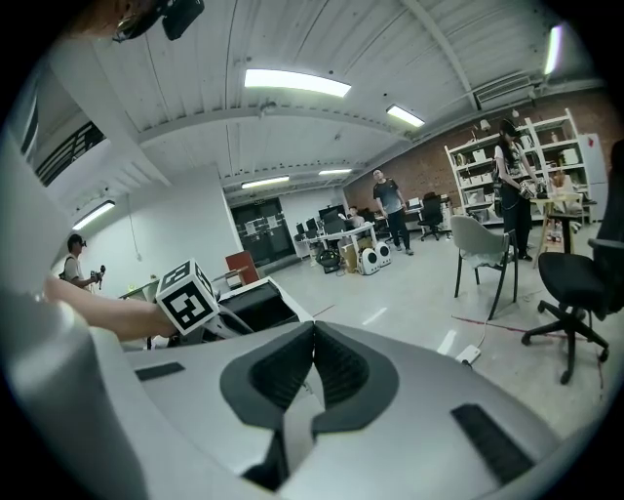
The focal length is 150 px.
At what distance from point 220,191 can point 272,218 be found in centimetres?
235.0

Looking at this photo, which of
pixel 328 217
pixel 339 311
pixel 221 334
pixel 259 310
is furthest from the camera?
pixel 328 217

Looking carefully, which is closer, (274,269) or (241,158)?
(241,158)

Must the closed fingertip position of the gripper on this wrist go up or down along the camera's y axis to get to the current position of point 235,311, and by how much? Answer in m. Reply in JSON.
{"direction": "down", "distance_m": 0.097}

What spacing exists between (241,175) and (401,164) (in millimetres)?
4963

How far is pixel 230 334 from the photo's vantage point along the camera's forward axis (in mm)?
206

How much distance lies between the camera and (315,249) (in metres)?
4.797

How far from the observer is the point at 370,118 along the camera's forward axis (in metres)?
2.477

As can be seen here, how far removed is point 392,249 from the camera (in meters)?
3.403

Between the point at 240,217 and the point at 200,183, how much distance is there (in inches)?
83.10

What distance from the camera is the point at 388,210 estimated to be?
287.5 cm

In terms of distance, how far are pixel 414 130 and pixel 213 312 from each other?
544.1 cm

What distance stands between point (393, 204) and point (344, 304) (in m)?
2.280

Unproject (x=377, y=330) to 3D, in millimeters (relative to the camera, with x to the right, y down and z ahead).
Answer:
(584, 742, 1204)

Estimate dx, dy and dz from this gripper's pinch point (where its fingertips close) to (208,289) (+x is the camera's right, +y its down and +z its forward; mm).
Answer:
(-152, 5, 81)

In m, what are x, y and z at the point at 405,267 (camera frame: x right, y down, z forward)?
(1.520, 0.282, 2.244)

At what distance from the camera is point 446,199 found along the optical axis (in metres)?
3.001

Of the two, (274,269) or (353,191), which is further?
(353,191)

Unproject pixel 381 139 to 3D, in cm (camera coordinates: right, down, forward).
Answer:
(194.4, -322.5, 346.0)

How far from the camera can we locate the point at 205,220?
254.5 cm

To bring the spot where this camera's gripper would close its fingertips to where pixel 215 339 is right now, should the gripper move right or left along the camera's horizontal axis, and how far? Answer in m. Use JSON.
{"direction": "left", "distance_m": 0.148}

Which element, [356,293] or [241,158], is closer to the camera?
[356,293]

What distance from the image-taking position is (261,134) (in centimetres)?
225.7

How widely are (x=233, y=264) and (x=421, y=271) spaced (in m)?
3.203

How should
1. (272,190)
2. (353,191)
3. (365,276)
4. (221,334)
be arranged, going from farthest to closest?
(353,191) > (272,190) > (365,276) > (221,334)

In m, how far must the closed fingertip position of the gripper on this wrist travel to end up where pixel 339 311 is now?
1.809

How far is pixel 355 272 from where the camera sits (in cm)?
275.9
